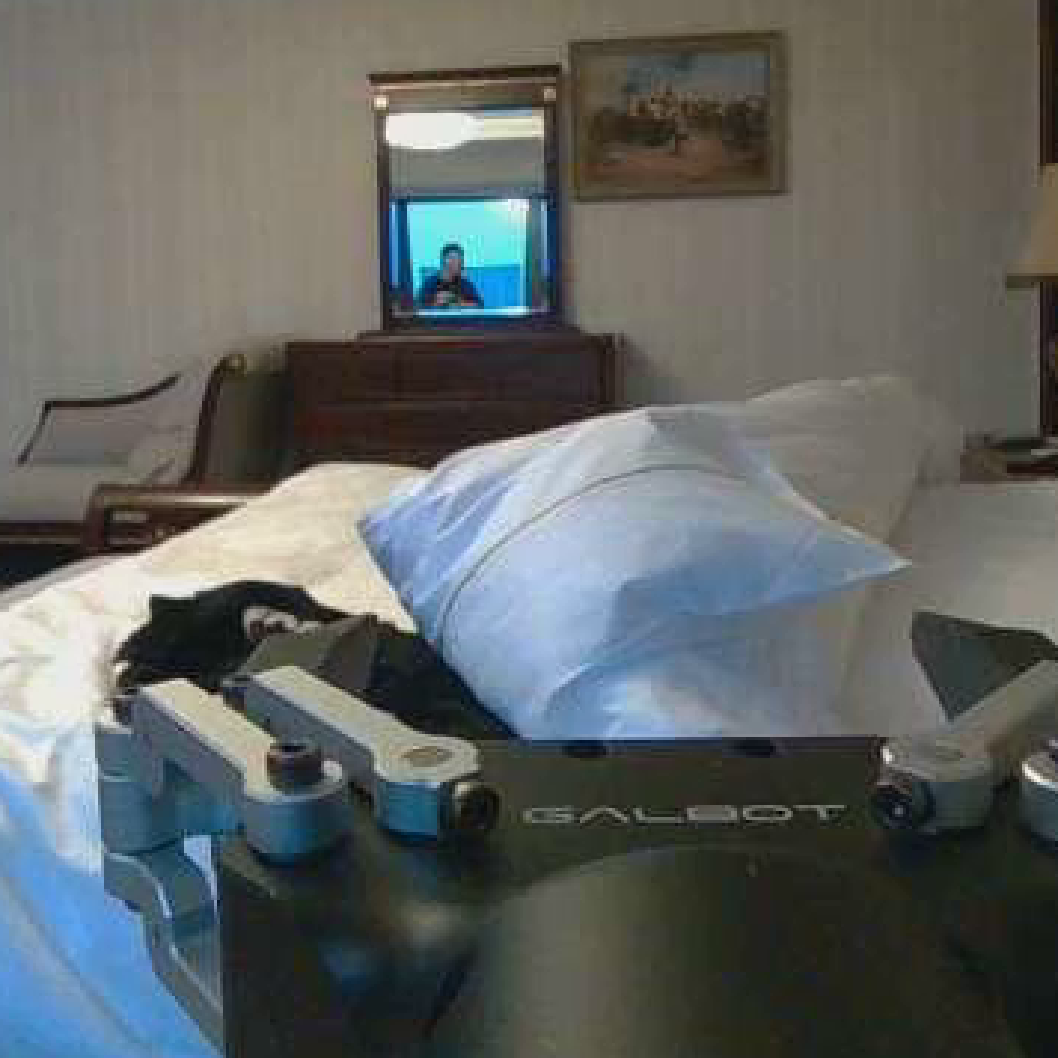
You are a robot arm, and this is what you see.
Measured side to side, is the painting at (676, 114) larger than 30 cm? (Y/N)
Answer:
Y
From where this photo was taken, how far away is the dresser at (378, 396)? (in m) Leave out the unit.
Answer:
3.977
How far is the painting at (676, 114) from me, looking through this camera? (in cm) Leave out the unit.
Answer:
429.0
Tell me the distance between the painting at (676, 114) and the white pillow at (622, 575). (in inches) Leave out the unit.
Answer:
139.6
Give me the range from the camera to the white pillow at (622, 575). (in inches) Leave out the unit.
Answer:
36.6
